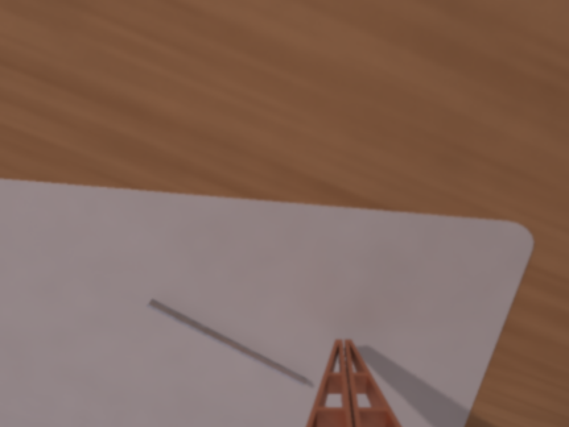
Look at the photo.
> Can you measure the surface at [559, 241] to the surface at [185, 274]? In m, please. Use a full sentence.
The distance of the surface at [559, 241] from the surface at [185, 274] is about 0.12 m.
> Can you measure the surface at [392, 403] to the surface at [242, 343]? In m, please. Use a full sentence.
The distance of the surface at [392, 403] from the surface at [242, 343] is about 0.07 m.
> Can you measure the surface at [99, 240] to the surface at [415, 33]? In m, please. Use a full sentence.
The distance of the surface at [99, 240] from the surface at [415, 33] is about 0.12 m.
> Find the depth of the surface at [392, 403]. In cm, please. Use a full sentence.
The surface at [392, 403] is at a depth of 18 cm.
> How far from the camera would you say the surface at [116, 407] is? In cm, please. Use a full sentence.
The z-distance from the camera to the surface at [116, 407] is 24 cm.
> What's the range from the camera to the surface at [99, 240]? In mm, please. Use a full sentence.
Along the camera's viewing axis, the surface at [99, 240] is 163 mm out.
